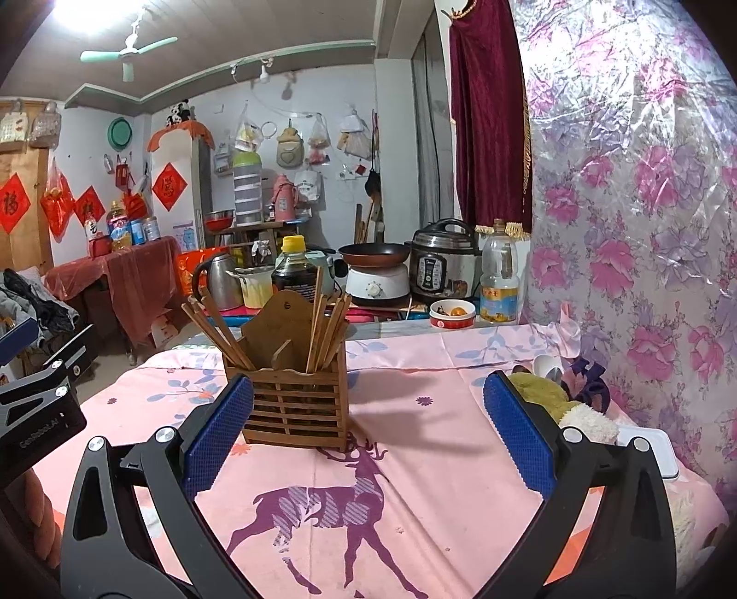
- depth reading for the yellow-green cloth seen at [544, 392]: 31.0 centimeters
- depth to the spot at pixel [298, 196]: 210.6 centimeters
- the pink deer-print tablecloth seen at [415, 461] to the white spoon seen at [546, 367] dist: 31.0 centimeters
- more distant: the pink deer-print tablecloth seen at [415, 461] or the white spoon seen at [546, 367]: The white spoon
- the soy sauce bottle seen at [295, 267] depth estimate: 38.8 centimeters
